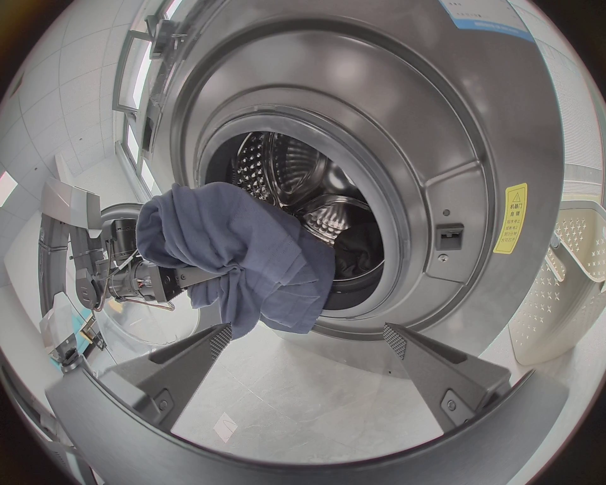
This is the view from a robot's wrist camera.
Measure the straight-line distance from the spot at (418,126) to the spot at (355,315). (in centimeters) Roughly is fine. 23 centimeters or so.
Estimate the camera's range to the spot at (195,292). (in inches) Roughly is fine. That's 7 inches.
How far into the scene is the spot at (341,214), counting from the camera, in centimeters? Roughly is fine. I'd say 46 centimeters.
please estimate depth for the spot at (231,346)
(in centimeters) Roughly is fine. About 65 centimeters.
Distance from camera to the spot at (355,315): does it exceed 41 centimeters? No
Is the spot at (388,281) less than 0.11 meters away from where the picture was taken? No
